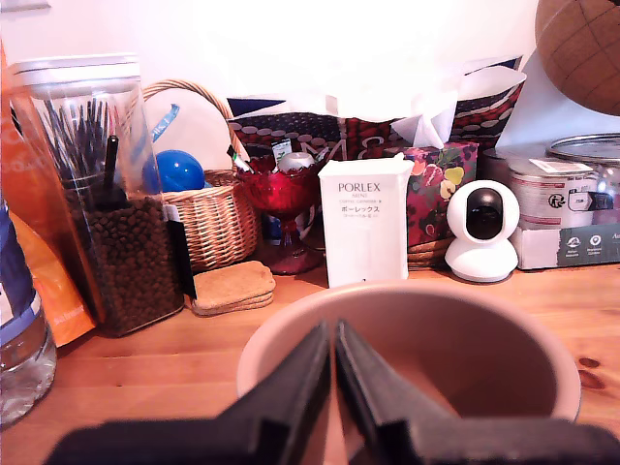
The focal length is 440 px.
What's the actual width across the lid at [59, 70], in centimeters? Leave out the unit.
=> 2.0
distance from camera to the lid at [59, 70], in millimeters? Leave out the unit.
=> 351
